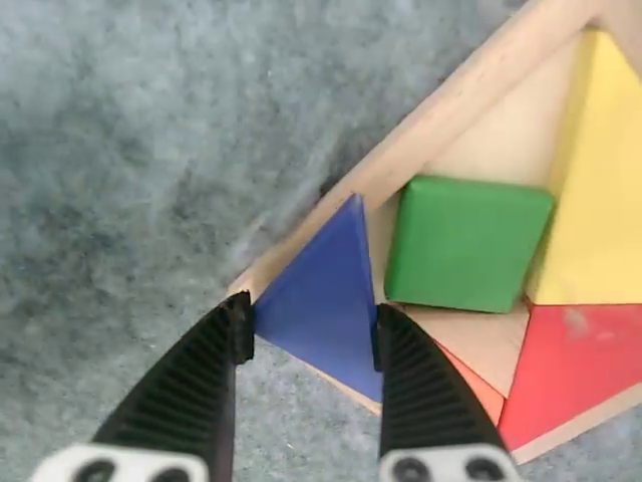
Pixel (x=637, y=424) and the green square at (x=465, y=242) differ in depth, and the closer of them is the green square at (x=465, y=242).
Measured point to point, the green square at (x=465, y=242) and the square wooden tray at (x=451, y=110) are 3 centimeters apart.
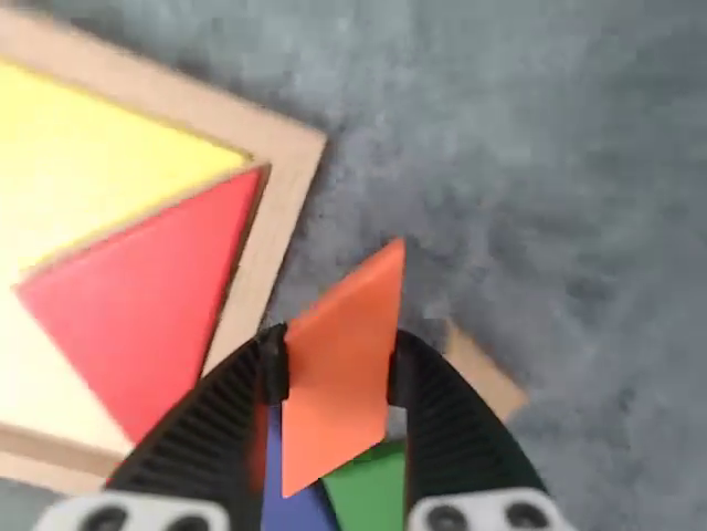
Pixel (x=292, y=490) and pixel (x=368, y=21) differ in depth, and the closer of them is pixel (x=368, y=21).
Measured point to point, the red triangle at (x=133, y=331) and pixel (x=86, y=263) are 2 centimeters apart.
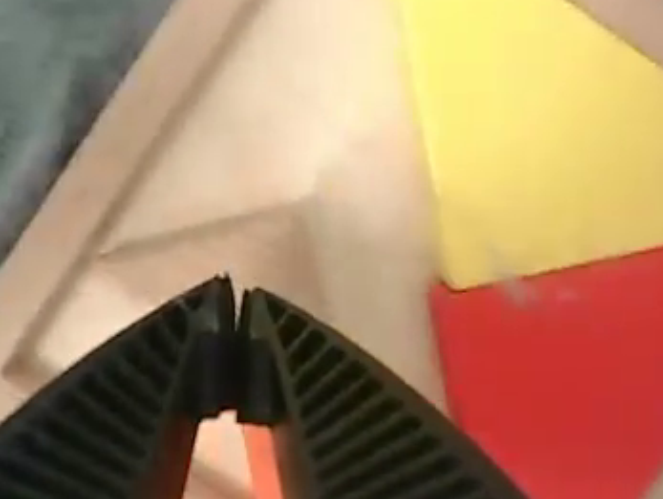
Measured point to point, the square wooden tray at (x=172, y=43) and the red triangle at (x=589, y=381) are 9 centimeters apart.
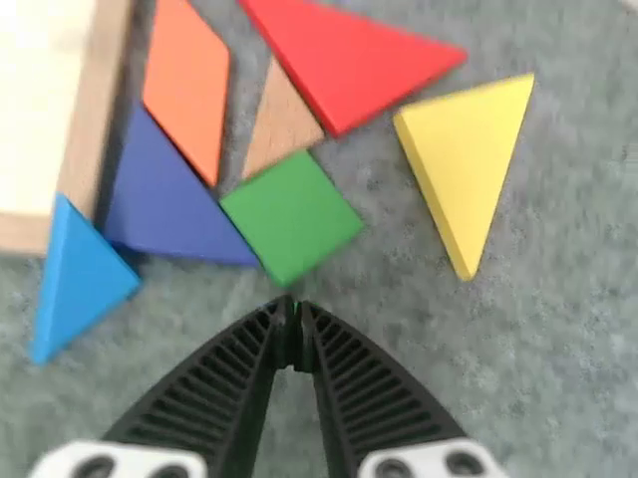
Measured point to point, the green square at (x=291, y=213) and the small plain-wood triangle at (x=279, y=123) are 3 centimeters apart.
